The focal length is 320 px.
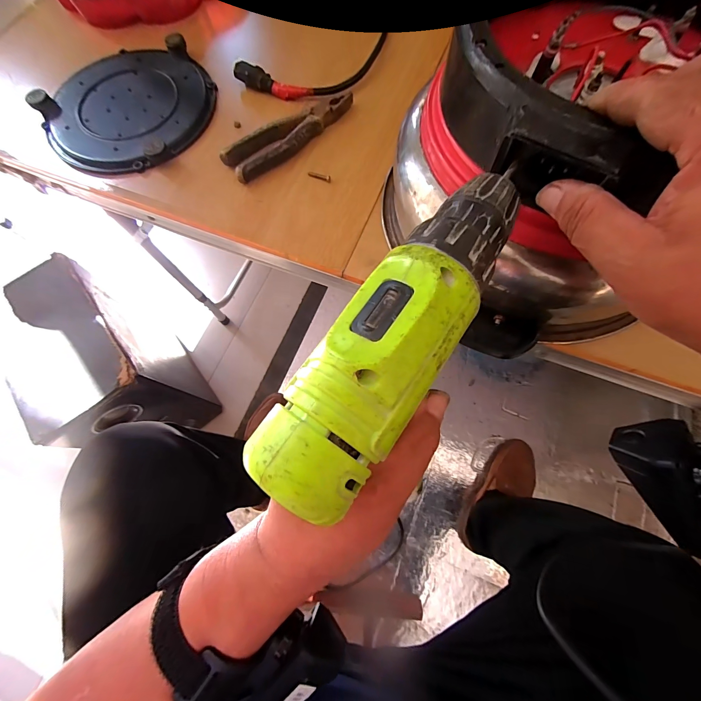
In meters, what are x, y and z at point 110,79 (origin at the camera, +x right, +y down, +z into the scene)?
(-0.299, -0.337, 0.396)

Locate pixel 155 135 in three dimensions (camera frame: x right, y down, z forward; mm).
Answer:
(-219, -242, 358)

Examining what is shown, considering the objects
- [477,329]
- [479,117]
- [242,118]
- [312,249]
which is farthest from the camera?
[242,118]

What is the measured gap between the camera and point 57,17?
1.504ft

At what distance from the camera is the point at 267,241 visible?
1.075 feet

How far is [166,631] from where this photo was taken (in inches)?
6.86

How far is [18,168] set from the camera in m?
0.389

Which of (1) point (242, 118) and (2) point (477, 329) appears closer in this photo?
(2) point (477, 329)

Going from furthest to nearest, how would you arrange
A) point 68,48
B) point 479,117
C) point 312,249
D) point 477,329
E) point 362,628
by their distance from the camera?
1. point 362,628
2. point 68,48
3. point 312,249
4. point 477,329
5. point 479,117

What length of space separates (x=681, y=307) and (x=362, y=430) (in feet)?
0.458

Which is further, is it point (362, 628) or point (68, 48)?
point (362, 628)

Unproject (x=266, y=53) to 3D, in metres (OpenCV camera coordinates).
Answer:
(-0.106, -0.374, 0.401)

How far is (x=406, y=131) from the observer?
0.895ft

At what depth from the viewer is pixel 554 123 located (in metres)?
0.164

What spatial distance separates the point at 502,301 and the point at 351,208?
0.184 metres

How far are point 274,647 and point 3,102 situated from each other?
0.654m

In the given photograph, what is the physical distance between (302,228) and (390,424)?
27.4 centimetres

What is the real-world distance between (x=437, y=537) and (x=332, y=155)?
75.0cm

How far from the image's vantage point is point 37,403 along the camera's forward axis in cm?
51.4

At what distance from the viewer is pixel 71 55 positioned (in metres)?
0.432

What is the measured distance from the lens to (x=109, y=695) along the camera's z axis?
16.8 centimetres

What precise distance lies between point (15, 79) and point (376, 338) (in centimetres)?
63.1
